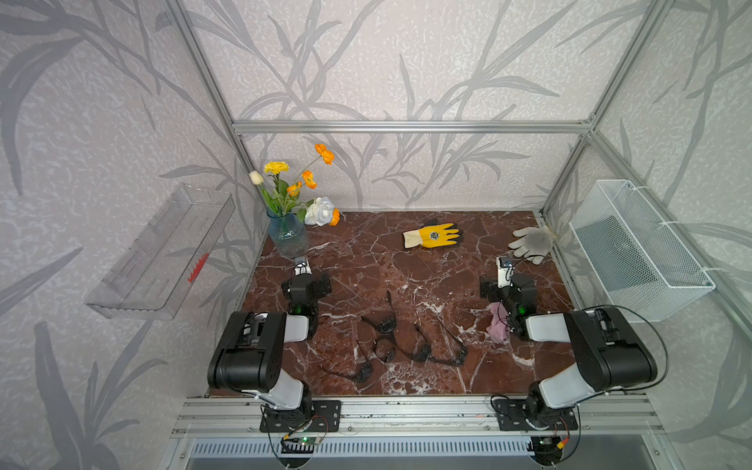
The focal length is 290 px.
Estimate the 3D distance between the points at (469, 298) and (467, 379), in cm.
25.7
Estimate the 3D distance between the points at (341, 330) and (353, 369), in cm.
12.3
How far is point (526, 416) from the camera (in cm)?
73.5
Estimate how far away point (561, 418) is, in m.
0.74
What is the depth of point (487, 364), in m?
0.84
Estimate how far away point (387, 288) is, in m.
0.99
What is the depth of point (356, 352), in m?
0.86
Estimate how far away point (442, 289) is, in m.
0.99
